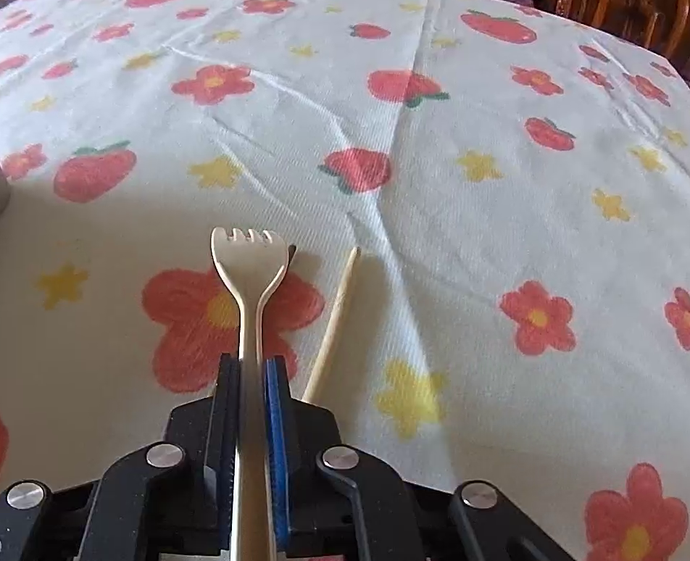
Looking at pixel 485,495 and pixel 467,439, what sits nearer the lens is pixel 485,495.
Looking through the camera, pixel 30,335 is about 14.7 cm away.
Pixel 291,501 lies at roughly 7.4 cm from the camera.
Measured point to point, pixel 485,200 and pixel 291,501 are 17.4 cm apart.
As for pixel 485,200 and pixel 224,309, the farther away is pixel 485,200.
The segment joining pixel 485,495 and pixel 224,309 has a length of 11.8 cm.
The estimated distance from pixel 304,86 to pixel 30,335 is 21.5 cm.
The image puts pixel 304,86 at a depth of 26.6 cm.
